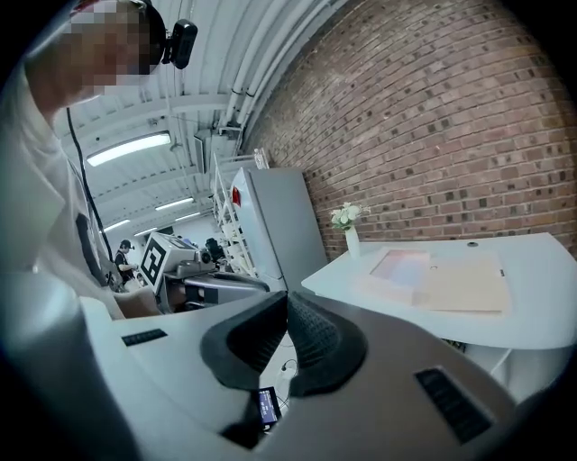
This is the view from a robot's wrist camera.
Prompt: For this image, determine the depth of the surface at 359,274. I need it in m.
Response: 0.594

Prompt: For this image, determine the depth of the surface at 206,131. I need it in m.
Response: 1.876

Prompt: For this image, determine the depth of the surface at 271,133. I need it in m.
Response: 1.549

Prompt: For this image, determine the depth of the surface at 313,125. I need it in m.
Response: 1.022

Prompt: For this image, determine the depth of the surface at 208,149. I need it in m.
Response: 2.226

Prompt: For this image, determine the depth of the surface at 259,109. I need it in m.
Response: 1.605

